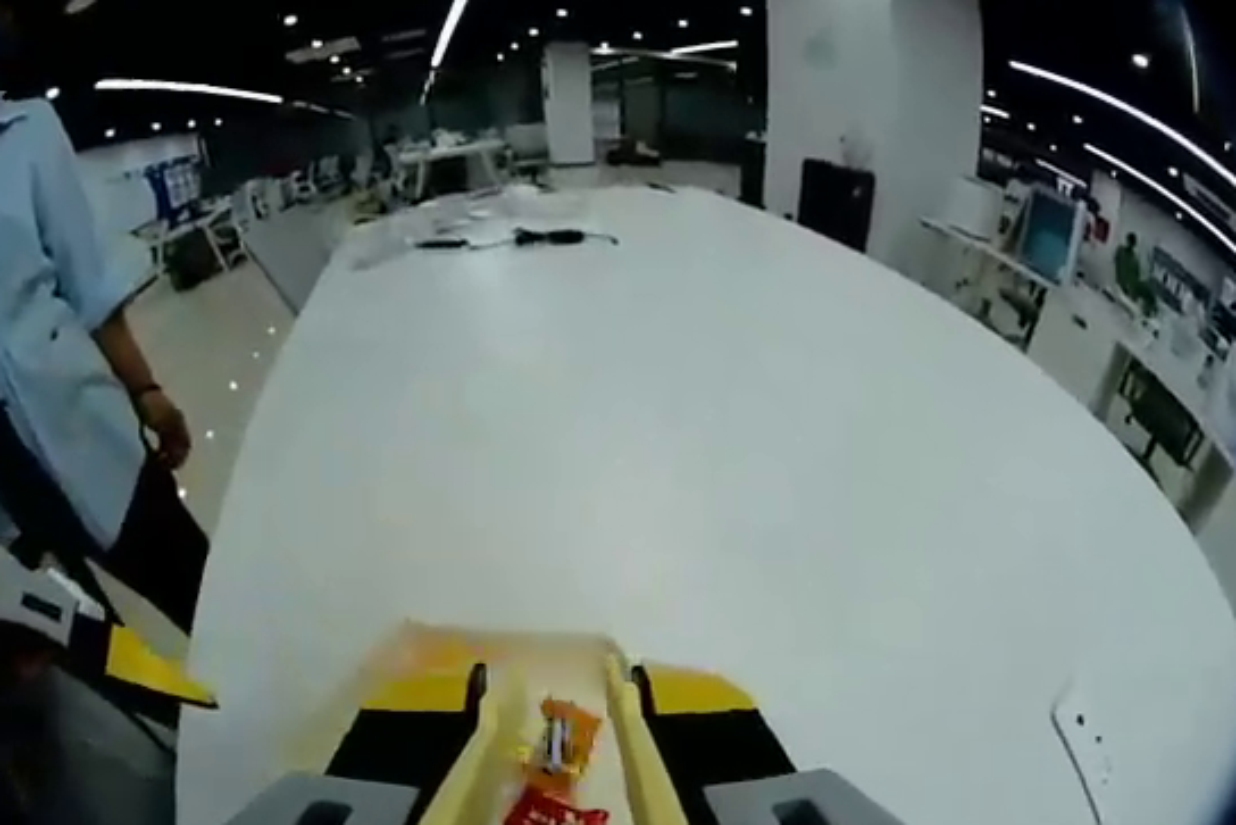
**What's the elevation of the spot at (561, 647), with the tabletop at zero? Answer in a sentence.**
It's 2.6cm up.

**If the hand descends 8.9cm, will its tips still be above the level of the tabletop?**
yes

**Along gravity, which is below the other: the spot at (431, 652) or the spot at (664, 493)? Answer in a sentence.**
The spot at (664, 493) is lower.

